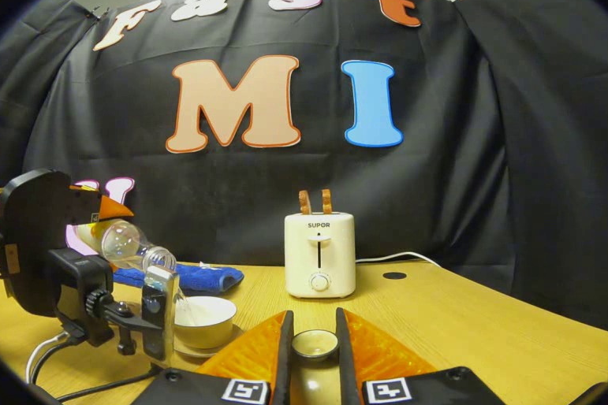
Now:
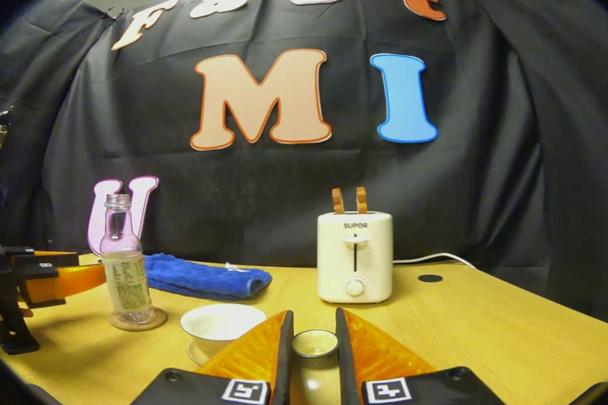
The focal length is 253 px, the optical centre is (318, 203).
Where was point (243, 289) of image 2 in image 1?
[216, 285]
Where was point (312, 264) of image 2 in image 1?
[281, 262]
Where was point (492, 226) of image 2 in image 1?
[456, 226]
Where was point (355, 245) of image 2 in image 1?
[318, 243]
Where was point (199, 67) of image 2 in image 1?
[176, 71]
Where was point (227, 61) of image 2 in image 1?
[203, 66]
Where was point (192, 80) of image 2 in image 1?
[169, 84]
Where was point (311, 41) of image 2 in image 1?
[286, 47]
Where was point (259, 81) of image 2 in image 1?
[233, 86]
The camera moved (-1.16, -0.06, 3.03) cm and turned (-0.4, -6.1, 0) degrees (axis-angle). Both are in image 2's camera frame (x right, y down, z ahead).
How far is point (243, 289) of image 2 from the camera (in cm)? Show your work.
Same point in image 1: (216, 285)
Lens distortion: too large to triangulate
Depth ≈ 39.3 cm
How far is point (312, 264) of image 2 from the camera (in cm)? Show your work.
Same point in image 1: (281, 262)
Lens distortion: too large to triangulate
Depth ≈ 68.4 cm
